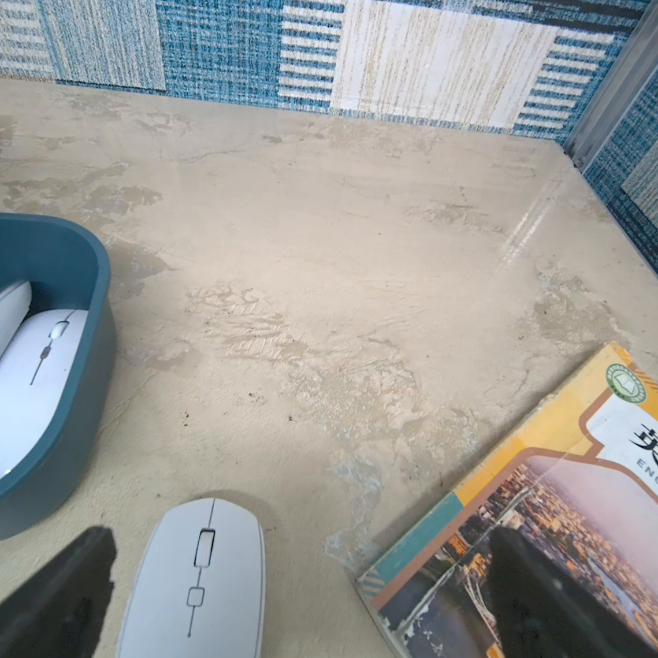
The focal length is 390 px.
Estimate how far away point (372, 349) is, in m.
0.285
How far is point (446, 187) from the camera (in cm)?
42.2
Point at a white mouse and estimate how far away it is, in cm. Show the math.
Pixel: (190, 634)
Endpoints: (133, 587), (264, 595)
Apparent size = √((264 - 133)² + (595 - 587)²) = 131 px
Physical size ≈ 5.6 cm
Depth = focal length × physical size / apparent size = 390 × 5.6 / 131 = 16.7 cm
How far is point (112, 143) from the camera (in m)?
0.400
